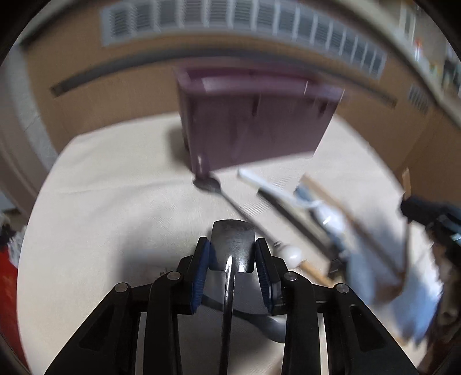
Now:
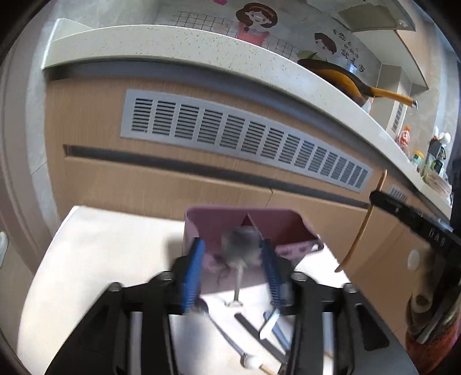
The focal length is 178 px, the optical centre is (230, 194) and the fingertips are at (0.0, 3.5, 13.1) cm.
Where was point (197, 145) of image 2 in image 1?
[185, 31]
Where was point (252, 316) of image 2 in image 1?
[281, 192]
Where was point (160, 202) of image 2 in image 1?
[157, 97]
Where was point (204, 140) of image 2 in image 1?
[190, 21]
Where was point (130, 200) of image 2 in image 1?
[127, 107]
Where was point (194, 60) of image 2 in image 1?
out of view
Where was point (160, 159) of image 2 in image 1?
[148, 53]
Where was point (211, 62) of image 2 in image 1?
out of view
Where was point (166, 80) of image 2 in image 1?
out of view
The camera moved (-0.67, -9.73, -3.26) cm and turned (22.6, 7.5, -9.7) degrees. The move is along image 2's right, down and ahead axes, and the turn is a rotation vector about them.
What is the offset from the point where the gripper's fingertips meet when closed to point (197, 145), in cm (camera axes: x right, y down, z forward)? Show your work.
Match in image 1: (185, 31)
Lens distortion: too large to triangulate
Depth ≈ 27.8 cm
Right of the camera ≈ -5.4 cm
Down from the camera ≈ -8.0 cm
From the fingertips = (right, down, depth) - fingertips = (-5.4, -8.0, 27.8) - (0.0, 3.5, 13.1) = (-5.4, -11.5, 14.7) cm
Between the fingers? no
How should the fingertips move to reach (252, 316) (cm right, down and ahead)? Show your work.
Match in image 1: (281, 192)
Lens distortion: too large to triangulate
Depth ≈ 21.2 cm
Right of the camera ≈ 3.2 cm
Down from the camera ≈ 17.5 cm
From the fingertips = (right, down, depth) - fingertips = (3.2, 17.5, 21.2) - (0.0, 3.5, 13.1) = (3.2, 14.0, 8.1) cm
Between the fingers? no
